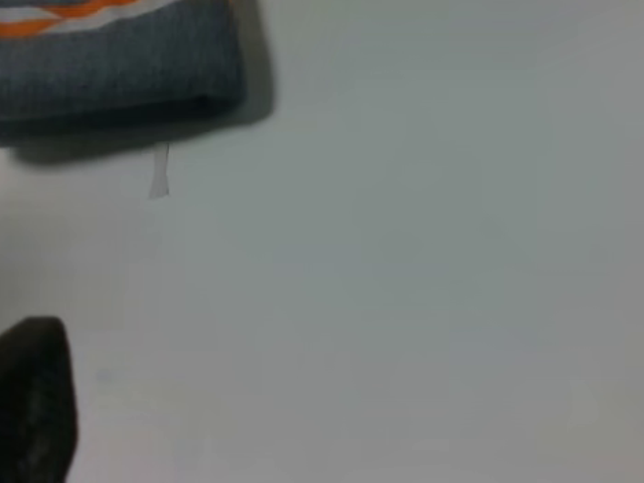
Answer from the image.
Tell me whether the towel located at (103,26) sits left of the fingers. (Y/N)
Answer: Y
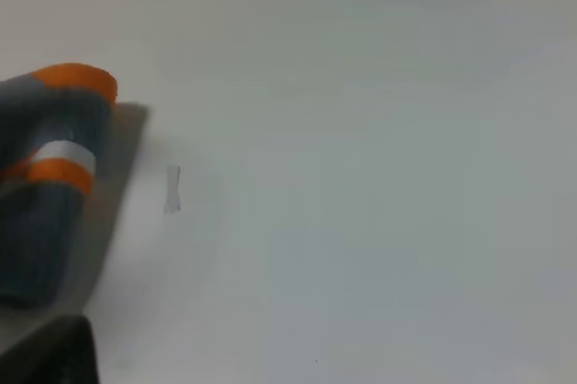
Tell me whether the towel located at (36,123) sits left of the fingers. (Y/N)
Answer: Y
